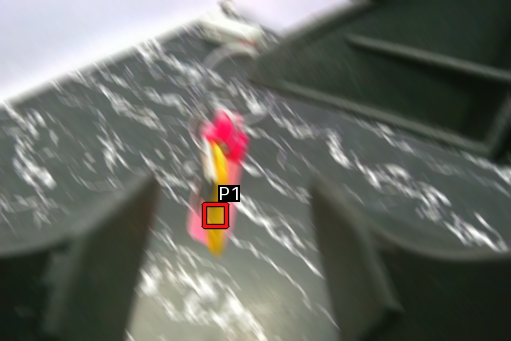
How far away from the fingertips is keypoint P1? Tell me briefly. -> Keypoint P1 is 2.6 centimetres away.
